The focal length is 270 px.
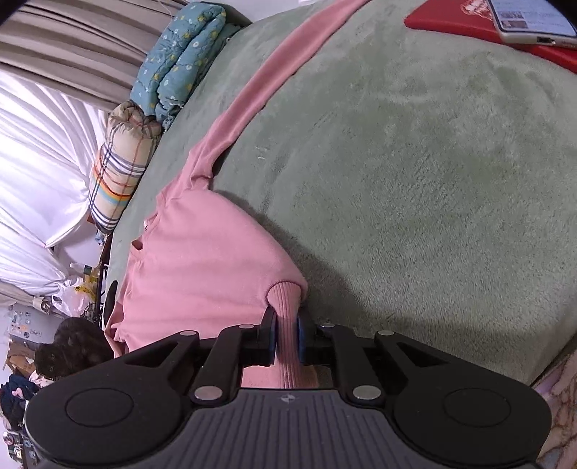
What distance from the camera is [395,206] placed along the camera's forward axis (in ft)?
0.543

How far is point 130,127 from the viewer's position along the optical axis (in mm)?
1090

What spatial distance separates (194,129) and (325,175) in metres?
0.583

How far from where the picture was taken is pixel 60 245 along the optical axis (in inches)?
73.22

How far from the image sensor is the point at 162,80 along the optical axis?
100.7cm

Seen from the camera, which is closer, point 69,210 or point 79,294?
point 79,294

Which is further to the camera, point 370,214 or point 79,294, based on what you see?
point 79,294

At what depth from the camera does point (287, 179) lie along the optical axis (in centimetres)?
25.9

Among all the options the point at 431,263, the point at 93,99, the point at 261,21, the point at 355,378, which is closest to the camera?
the point at 355,378

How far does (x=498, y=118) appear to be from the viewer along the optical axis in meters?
0.121

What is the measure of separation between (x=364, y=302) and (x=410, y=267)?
0.118ft

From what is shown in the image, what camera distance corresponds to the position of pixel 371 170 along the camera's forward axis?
189 mm

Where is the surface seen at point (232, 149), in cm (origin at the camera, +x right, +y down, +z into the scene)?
(-8.8, -15.6, 38.8)

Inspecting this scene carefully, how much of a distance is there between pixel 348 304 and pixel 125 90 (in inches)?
73.15

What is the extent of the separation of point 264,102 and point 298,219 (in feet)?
0.770

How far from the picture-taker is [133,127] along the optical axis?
109.6 centimetres

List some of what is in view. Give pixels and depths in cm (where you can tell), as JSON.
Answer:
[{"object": "blanket", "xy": [415, 180], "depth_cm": 16.0}, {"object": "folded blue quilt", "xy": [176, 61], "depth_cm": 97.0}, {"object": "red book", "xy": [469, 21]}, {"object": "dark cat", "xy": [68, 349], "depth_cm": 57.4}, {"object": "plaid pillow", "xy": [119, 173], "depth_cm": 117.1}, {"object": "phone", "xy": [529, 18]}]

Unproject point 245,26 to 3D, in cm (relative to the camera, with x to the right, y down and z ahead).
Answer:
(-22.2, -112.1, 98.5)
